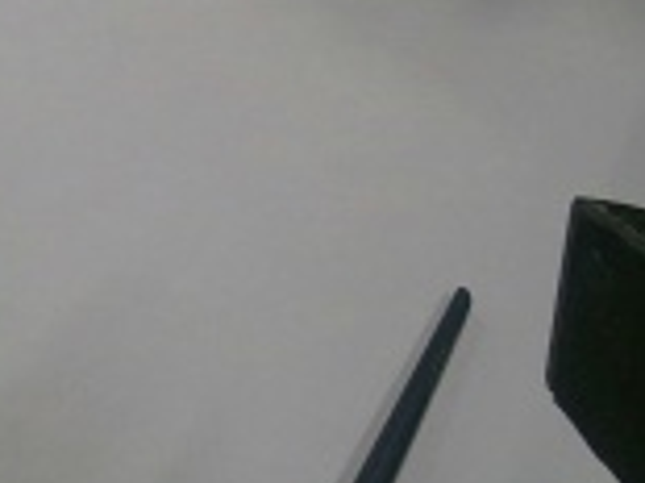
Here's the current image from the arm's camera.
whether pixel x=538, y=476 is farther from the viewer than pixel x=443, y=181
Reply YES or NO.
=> NO
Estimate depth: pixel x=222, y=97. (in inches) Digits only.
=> 10.6
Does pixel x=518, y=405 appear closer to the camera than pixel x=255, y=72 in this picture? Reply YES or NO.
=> YES
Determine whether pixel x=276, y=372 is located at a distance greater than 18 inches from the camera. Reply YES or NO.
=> NO
